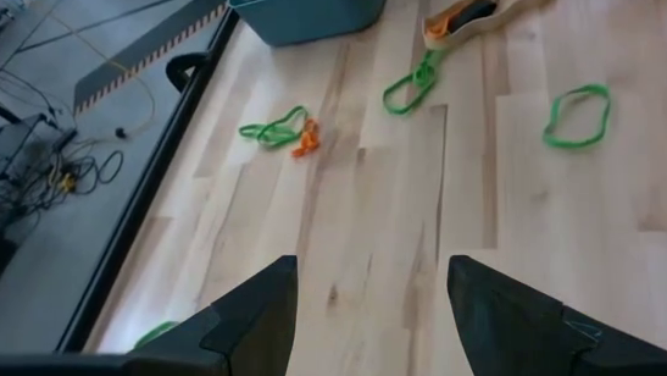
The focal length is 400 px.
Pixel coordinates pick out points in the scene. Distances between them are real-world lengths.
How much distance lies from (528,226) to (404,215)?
0.098 metres

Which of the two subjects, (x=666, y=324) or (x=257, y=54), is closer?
(x=666, y=324)

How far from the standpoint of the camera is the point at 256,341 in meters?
0.070

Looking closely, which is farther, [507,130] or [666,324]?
[507,130]

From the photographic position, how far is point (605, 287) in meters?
0.247

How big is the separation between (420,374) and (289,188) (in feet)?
0.724

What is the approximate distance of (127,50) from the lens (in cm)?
317.0

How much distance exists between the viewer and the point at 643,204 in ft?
0.870

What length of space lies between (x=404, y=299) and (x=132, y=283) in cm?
30.5

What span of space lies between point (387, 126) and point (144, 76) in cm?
283.4

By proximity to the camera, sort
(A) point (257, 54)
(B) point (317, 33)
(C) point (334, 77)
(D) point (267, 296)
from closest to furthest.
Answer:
1. (D) point (267, 296)
2. (C) point (334, 77)
3. (B) point (317, 33)
4. (A) point (257, 54)

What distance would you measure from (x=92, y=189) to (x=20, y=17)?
13.960 feet

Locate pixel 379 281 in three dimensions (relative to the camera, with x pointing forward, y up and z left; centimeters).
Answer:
(31.4, -7.5, -3.7)

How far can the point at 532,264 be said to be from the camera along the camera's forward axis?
0.274 metres

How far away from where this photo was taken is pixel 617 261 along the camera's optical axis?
9.93 inches

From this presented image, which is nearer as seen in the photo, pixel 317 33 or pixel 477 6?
pixel 477 6

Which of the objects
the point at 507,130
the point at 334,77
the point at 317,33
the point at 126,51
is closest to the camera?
the point at 507,130

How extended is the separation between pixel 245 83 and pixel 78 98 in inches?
123.28

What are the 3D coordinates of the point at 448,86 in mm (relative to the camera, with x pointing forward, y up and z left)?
(400, 102, -116)

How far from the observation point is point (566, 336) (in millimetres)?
61

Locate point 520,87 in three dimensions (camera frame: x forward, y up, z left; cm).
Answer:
(36.2, 9.2, -17.1)

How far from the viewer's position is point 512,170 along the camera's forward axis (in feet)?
1.047

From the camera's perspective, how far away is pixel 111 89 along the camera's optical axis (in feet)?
9.455
